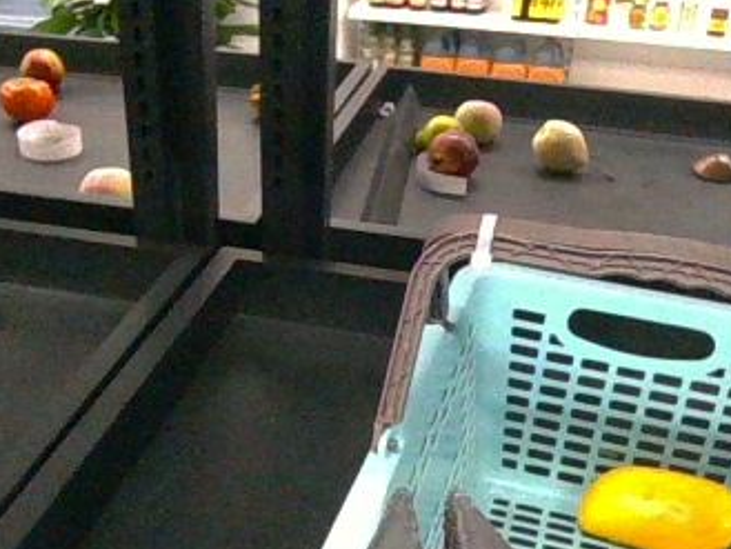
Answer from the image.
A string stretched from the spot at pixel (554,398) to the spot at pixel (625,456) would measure 2.9 in.
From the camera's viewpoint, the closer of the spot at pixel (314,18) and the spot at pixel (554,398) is the spot at pixel (554,398).
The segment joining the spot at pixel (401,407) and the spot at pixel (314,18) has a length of 19.9 in.
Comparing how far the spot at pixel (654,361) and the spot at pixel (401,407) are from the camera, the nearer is the spot at pixel (401,407).
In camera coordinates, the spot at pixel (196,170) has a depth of 37.3 in.
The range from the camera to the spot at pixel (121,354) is 30.6 in.
